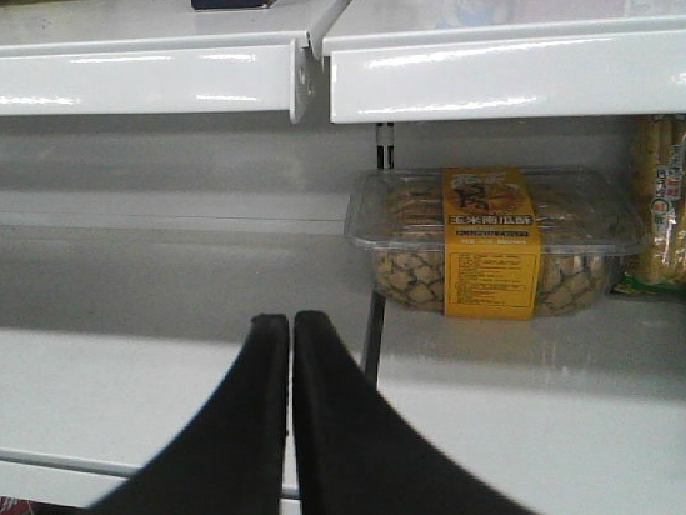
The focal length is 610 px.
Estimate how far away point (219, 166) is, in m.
0.700
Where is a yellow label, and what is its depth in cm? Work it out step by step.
Position in the image: (492, 241)
Opposite edges: (445, 243), (541, 241)
Size in the image = √((541 − 445)² + (243 − 241)²) = 96 px
Physical size ≈ 7.4 cm
Depth = focal length × physical size / size in the image = 610 × 7.4 / 96 = 47.0 cm
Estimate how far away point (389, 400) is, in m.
0.465
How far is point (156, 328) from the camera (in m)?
0.581
